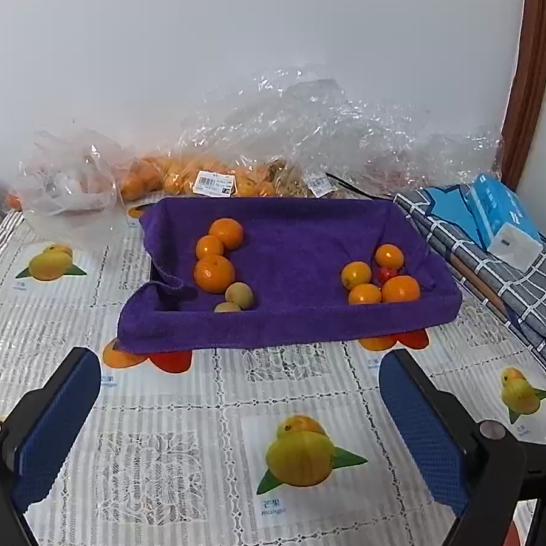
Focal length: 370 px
Which one is physically more compact, the orange at pixel x=214, y=273 or the purple towel at pixel x=294, y=251?
Options: the orange | the purple towel
the orange
camera frame: the location of the purple towel at pixel x=294, y=251 relative to the orange at pixel x=214, y=273, as left/right, up/down, forward/back distances?
Options: 9 centimetres right, 2 centimetres down, 8 centimetres forward | 9 centimetres right, 2 centimetres up, 8 centimetres forward | 9 centimetres left, 2 centimetres down, 8 centimetres forward | 9 centimetres left, 2 centimetres up, 8 centimetres forward
9 centimetres right, 2 centimetres up, 8 centimetres forward
